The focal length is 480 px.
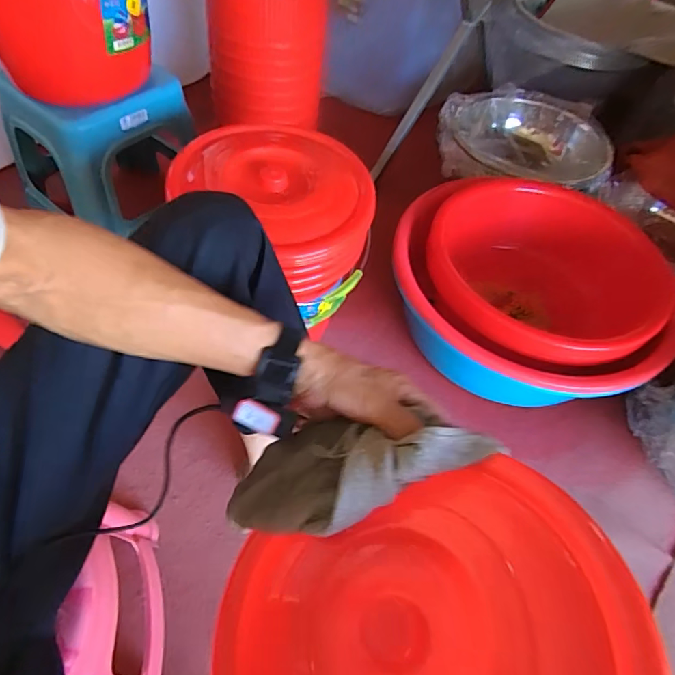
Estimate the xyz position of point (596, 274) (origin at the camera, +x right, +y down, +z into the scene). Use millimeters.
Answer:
(513, -125, 991)

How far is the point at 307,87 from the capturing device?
1135mm

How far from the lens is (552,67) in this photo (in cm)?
134.5

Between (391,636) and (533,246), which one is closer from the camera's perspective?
(391,636)

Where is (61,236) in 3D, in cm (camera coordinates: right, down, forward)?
(-19.4, -7.1, 32.5)

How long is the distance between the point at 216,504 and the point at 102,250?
20.91 inches

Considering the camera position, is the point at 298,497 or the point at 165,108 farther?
the point at 165,108

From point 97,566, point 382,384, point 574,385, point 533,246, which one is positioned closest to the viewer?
point 382,384

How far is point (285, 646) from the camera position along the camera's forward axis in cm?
35.7

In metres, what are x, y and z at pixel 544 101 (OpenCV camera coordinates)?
(0.559, -0.642, 1.354)

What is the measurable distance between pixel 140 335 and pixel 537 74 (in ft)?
4.70

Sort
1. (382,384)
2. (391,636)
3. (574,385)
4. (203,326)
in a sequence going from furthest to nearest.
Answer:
(574,385)
(382,384)
(203,326)
(391,636)

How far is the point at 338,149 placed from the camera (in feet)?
2.53

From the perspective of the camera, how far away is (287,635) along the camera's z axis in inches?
14.21

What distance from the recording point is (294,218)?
2.215ft

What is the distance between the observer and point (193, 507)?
74.9cm

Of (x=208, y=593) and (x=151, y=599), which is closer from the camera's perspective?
(x=151, y=599)

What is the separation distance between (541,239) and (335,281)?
21.45 inches

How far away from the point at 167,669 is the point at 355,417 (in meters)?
0.51

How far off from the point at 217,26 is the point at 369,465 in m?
1.09

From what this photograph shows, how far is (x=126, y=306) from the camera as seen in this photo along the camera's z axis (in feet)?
1.15

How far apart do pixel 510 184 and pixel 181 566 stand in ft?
3.09

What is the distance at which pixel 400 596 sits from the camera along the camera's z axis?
34.6 centimetres
